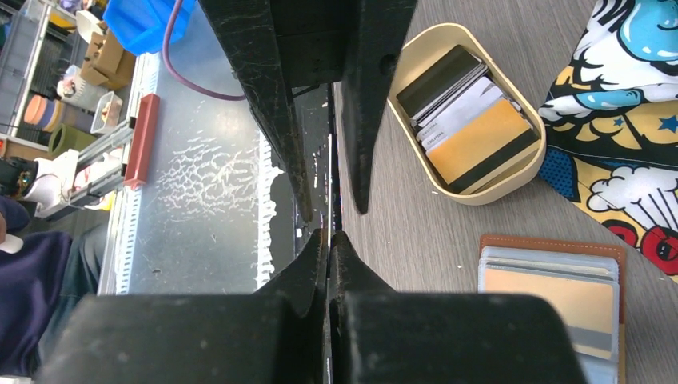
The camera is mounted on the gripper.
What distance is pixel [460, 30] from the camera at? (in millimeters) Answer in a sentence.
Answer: The camera is separated from pixel [460, 30] by 344 millimeters.
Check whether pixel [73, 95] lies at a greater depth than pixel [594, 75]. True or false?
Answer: true
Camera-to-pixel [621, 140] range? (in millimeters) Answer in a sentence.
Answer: Measured from the camera, pixel [621, 140] is 268 millimeters away.
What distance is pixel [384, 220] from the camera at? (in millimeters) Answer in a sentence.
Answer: Relative to the camera, pixel [384, 220] sits at a depth of 383 millimeters.
